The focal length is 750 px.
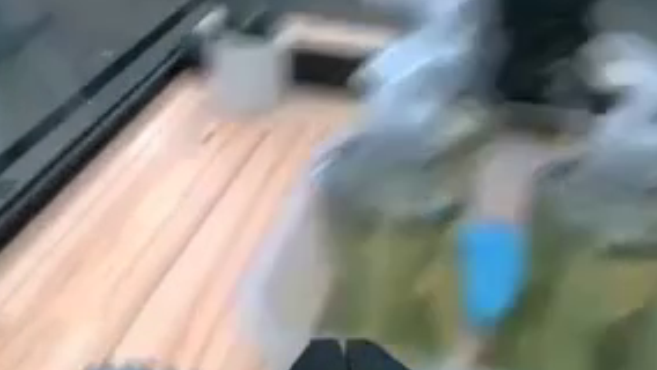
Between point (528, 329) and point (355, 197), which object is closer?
point (355, 197)

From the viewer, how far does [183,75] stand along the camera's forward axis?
83.6 centimetres

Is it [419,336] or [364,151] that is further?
[419,336]

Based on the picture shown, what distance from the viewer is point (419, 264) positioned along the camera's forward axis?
0.287 meters

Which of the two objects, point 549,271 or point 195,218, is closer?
point 549,271

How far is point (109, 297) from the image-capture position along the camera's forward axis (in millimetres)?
518

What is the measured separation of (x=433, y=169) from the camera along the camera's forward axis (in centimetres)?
28.4

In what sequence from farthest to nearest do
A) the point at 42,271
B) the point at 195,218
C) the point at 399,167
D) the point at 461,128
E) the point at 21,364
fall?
the point at 195,218 → the point at 42,271 → the point at 21,364 → the point at 461,128 → the point at 399,167

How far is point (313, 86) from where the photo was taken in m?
0.825

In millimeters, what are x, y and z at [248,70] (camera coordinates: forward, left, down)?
(744, 79, -111)

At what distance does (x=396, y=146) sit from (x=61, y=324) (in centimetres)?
31.5

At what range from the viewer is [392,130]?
0.276 metres

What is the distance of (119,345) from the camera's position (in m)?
0.478

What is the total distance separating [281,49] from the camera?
75.1 cm

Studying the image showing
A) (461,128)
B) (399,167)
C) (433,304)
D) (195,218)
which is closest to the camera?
(399,167)

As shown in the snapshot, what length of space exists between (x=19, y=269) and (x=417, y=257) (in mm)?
364

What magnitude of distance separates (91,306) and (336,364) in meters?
0.452

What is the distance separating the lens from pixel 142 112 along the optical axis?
0.757m

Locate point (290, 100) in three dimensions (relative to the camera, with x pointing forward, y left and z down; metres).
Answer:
(0.795, 0.041, -0.087)

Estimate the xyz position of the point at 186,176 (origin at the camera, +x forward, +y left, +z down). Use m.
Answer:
(0.659, 0.126, -0.006)

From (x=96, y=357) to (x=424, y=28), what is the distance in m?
0.294

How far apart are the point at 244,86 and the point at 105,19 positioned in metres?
2.802

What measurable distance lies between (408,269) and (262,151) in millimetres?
432
